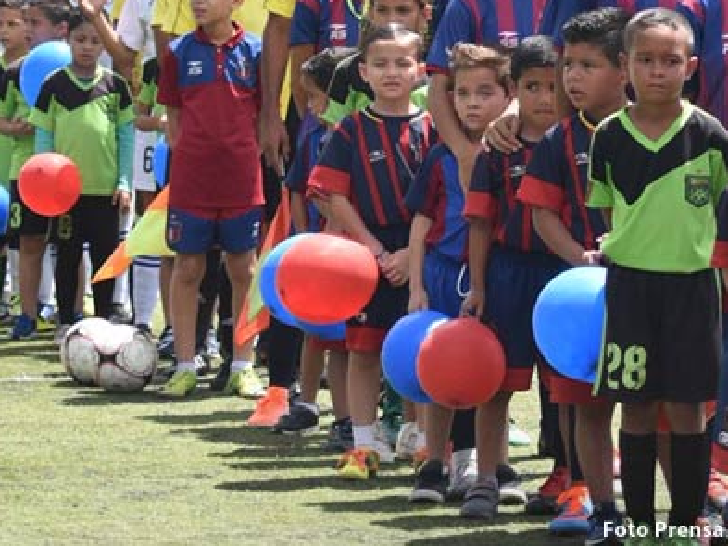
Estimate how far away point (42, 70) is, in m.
13.922
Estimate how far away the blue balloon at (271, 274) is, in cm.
918.0
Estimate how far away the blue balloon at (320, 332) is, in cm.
948.4
